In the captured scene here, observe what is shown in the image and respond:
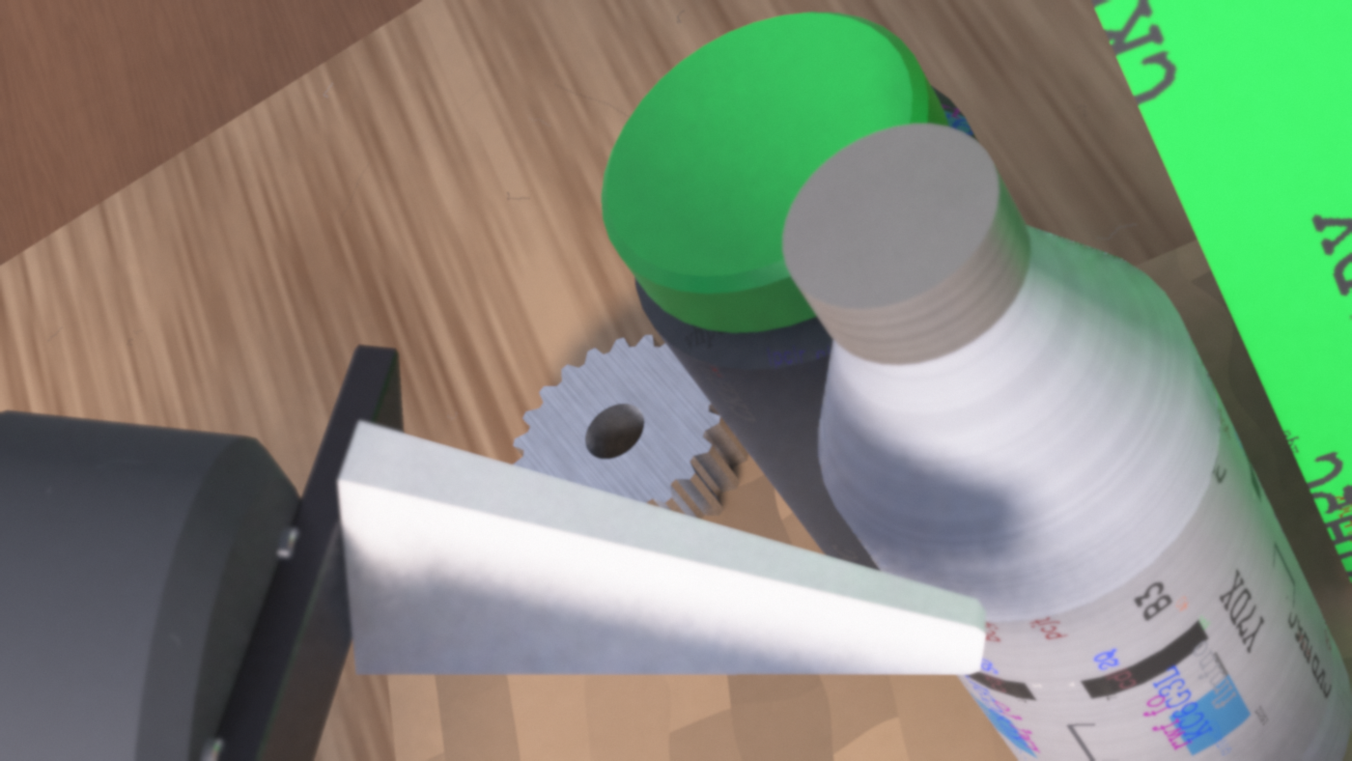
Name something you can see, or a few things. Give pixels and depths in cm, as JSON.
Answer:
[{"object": "bottle", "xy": [1054, 469], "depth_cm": 32.7}]

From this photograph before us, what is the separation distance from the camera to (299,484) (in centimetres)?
55.1

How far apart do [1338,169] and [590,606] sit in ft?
0.40

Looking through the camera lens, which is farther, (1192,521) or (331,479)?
(1192,521)

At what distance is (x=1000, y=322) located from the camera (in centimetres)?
32.0

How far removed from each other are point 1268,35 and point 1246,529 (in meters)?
0.08

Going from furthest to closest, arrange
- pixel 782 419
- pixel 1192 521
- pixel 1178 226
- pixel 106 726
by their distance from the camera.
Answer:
pixel 1178 226 > pixel 782 419 > pixel 1192 521 > pixel 106 726

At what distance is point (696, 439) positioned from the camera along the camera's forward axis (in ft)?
1.60

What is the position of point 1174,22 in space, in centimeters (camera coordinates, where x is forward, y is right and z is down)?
(31.5, 6.4, -4.6)

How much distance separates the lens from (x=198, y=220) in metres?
0.62

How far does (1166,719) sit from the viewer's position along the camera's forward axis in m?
0.37

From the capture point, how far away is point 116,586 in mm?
264

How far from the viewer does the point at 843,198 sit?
1.059 feet

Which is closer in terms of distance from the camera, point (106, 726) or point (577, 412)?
point (106, 726)

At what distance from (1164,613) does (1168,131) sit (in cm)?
7.0

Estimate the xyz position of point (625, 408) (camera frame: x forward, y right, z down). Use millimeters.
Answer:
(503, -10, 6)

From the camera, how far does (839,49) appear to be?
0.40 m

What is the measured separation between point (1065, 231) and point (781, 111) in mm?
114
